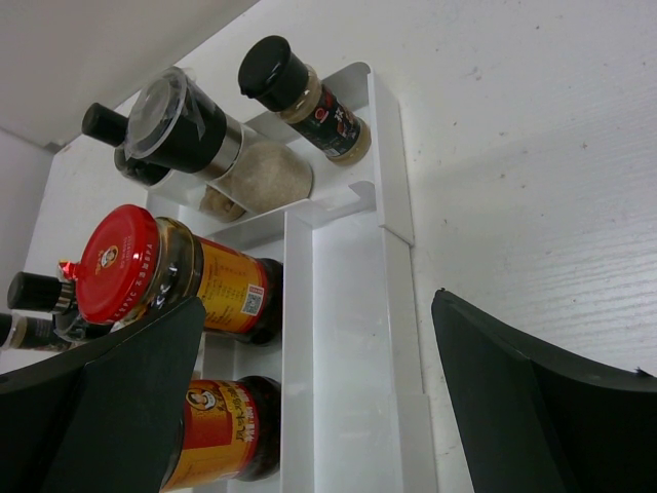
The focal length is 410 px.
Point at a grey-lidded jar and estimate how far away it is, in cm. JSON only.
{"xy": [179, 130], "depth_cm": 24.3}
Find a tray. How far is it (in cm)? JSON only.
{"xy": [345, 364], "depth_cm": 26.8}
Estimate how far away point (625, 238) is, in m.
0.20
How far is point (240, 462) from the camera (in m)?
0.23
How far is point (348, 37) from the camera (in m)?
0.37
